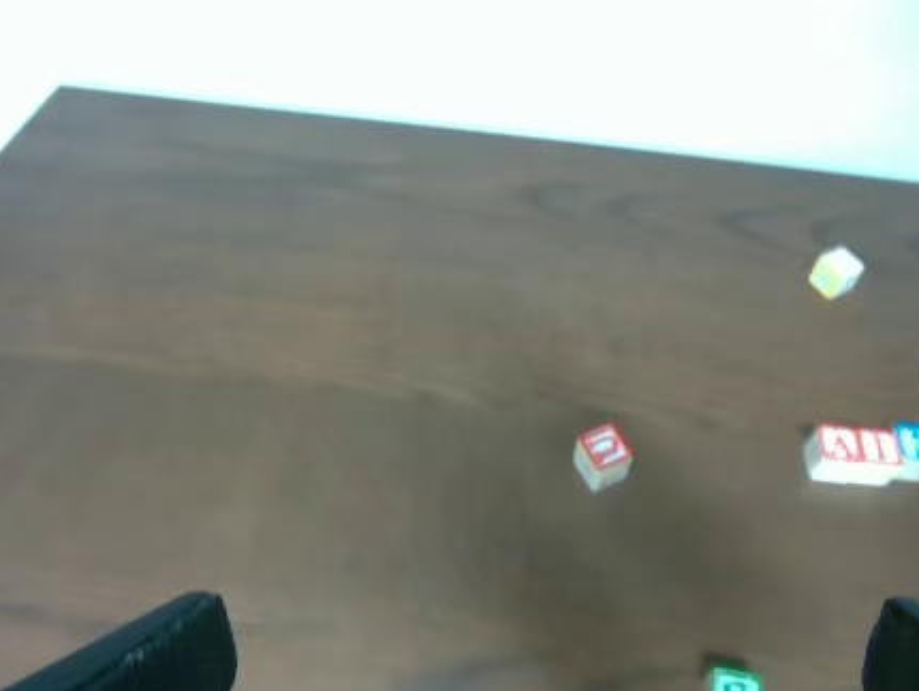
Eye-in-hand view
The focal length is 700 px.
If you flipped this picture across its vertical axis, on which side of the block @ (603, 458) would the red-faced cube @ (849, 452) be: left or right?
left

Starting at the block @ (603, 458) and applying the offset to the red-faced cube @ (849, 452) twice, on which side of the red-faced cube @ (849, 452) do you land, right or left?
right

